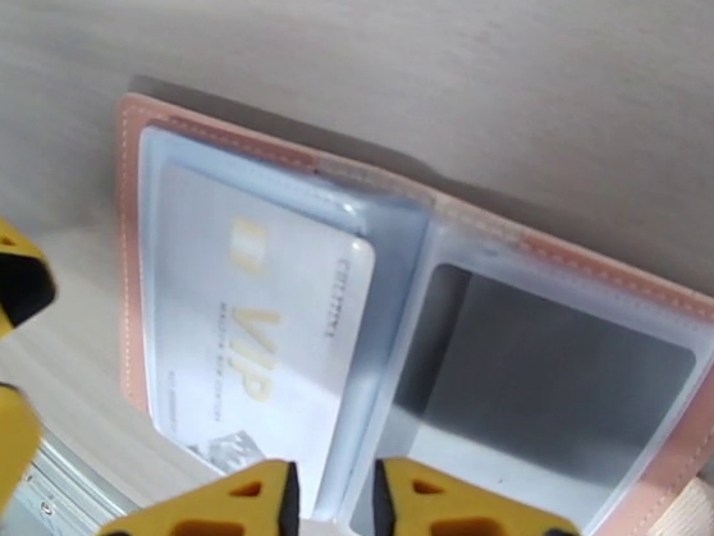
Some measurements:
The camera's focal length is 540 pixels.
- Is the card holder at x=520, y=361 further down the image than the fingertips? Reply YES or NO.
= NO
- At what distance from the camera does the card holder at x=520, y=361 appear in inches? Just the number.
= 3.7
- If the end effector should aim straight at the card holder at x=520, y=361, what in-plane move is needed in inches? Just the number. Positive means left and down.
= [-1.2, -0.7]
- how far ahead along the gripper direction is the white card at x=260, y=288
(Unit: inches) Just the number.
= 1.3
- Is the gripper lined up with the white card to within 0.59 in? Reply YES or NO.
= NO
